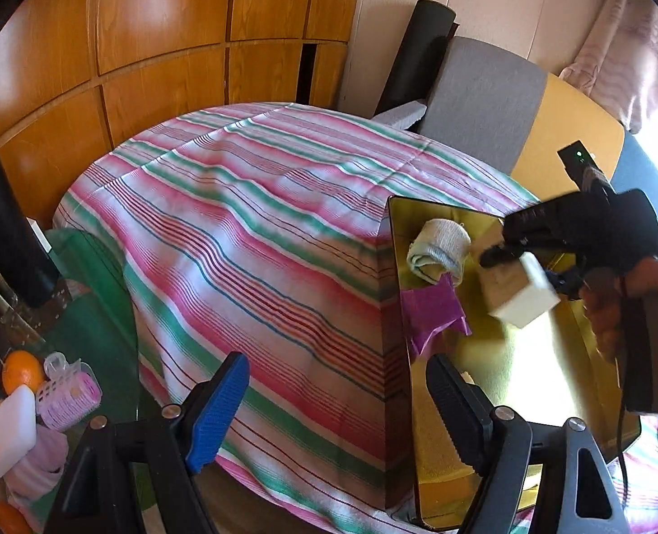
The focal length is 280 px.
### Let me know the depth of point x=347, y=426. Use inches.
That's 6.3 in.

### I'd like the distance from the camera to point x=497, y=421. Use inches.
About 2.4 in.

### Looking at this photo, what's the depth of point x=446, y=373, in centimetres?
Looks like 8.9 cm.

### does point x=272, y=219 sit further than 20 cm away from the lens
yep

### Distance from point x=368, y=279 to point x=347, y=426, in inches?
I get 5.2 in.

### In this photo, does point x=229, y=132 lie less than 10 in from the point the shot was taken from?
nope

